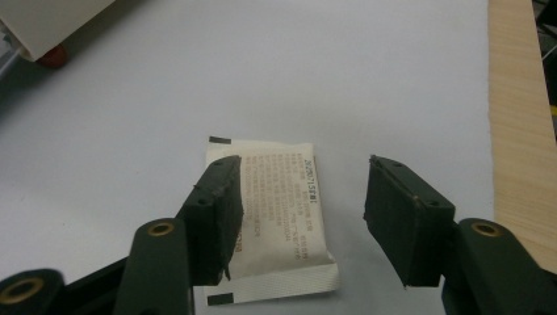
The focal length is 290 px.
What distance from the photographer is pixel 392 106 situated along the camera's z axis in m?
0.157

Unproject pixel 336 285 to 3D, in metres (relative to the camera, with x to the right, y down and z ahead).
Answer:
(0.021, 0.047, 0.103)

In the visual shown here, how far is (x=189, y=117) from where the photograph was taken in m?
0.152

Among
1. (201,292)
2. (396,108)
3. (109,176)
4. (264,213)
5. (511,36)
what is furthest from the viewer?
(511,36)

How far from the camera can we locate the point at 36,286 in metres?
0.051

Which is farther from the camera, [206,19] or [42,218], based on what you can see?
[206,19]

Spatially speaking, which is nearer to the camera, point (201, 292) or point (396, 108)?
point (201, 292)

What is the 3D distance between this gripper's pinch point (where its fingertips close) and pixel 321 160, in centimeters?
2.9

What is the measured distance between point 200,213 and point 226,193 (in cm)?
1.0

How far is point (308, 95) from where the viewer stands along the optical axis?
0.529 feet

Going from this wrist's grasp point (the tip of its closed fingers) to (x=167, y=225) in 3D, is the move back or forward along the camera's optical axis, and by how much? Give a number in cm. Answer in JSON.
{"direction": "back", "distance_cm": 4.6}

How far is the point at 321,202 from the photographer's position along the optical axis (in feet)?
0.417

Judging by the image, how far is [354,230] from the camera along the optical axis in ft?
0.396

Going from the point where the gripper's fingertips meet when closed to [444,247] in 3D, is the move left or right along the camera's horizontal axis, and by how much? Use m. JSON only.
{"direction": "right", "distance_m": 0.031}

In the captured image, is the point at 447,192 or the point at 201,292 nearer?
the point at 201,292

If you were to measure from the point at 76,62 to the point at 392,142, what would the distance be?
19.1 cm

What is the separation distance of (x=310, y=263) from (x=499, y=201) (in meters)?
0.095

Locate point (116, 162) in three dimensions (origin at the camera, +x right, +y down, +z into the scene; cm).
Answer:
(-7.8, 0.2, 13.7)

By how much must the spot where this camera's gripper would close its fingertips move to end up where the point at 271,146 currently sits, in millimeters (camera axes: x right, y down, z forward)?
(-12, -12, 20)

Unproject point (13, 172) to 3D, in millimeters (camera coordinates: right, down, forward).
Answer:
(-125, 7, 134)

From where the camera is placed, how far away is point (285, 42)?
0.185 m

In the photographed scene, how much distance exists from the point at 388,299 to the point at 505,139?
0.107 metres

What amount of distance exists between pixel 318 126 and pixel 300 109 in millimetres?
15

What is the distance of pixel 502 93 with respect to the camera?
0.541 ft

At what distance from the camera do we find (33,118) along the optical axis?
15.1 centimetres

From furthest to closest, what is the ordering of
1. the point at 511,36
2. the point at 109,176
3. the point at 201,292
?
the point at 511,36 > the point at 109,176 > the point at 201,292

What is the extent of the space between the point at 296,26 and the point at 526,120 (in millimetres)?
146
